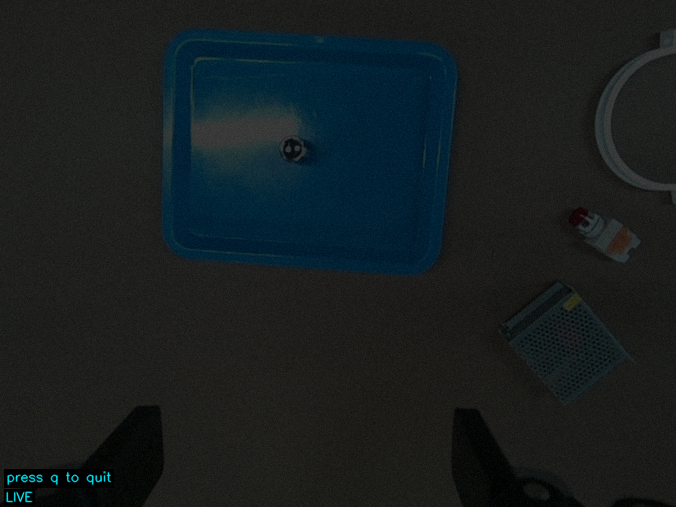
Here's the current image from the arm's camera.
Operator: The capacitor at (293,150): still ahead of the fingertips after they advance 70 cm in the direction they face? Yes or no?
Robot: No
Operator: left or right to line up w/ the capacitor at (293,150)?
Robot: Left, that's it.
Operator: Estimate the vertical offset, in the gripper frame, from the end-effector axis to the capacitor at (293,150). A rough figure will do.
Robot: That's 14 cm up, gripper frame.
